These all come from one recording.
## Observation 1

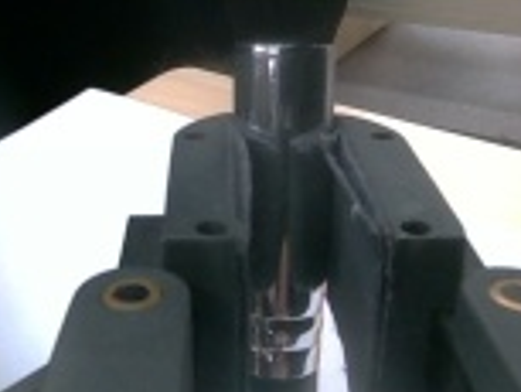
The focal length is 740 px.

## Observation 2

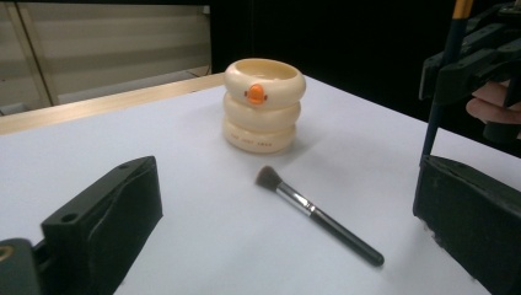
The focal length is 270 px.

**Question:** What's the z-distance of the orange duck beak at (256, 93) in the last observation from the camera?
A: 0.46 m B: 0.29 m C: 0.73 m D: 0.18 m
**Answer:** B

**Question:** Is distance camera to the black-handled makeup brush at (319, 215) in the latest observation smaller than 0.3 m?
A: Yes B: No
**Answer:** A

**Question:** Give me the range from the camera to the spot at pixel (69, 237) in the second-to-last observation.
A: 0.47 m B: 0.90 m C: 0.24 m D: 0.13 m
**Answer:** A

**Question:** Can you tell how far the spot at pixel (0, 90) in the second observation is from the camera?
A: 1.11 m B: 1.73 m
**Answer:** A

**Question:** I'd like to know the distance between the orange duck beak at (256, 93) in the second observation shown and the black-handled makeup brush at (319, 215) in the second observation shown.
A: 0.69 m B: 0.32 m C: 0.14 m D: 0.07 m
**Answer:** C

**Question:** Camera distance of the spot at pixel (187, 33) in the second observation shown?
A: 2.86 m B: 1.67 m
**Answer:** B

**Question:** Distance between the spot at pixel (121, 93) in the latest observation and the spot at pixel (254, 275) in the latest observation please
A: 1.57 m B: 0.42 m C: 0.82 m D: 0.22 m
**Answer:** B

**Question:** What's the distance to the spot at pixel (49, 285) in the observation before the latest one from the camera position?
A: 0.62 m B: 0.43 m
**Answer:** B

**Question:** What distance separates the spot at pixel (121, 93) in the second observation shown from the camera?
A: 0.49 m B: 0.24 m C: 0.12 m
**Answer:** A

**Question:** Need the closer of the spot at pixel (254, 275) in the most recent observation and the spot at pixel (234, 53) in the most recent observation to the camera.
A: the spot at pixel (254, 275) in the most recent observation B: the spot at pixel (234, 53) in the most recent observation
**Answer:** A

